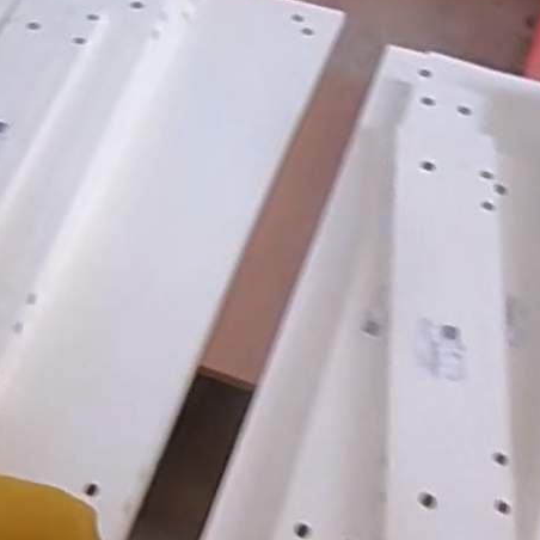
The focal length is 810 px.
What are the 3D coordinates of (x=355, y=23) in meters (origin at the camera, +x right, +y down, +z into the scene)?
(0.127, -0.373, 1.252)

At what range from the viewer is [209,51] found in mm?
946

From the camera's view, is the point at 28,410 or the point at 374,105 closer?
the point at 28,410

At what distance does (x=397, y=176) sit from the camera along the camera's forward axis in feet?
2.732

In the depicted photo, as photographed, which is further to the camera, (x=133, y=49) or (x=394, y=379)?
(x=133, y=49)

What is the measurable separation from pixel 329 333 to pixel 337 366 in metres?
0.035

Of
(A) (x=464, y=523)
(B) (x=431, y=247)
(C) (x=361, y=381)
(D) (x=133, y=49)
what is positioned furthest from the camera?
(D) (x=133, y=49)

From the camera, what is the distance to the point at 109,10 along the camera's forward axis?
0.911m

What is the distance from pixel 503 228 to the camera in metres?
0.798

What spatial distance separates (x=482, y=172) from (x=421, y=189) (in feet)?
0.217

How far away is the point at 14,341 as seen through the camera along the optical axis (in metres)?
0.711

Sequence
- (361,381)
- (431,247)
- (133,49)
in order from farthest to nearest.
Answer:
(133,49)
(431,247)
(361,381)

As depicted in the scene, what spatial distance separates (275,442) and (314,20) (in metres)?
0.563

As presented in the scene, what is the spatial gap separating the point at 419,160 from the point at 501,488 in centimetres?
34.0

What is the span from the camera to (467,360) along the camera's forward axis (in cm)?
71.8

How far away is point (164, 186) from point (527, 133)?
376 millimetres

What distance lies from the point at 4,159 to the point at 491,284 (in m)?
0.482

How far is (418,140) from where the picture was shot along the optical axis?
0.861 metres

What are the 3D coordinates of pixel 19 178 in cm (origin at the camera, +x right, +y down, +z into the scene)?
(-24.6, -9.0, 78.1)

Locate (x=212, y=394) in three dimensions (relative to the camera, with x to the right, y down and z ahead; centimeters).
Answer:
(-5.7, 12.2, 78.9)

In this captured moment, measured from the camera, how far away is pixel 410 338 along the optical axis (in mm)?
731

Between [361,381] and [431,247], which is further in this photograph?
[431,247]

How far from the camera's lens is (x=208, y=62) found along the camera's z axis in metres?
0.938
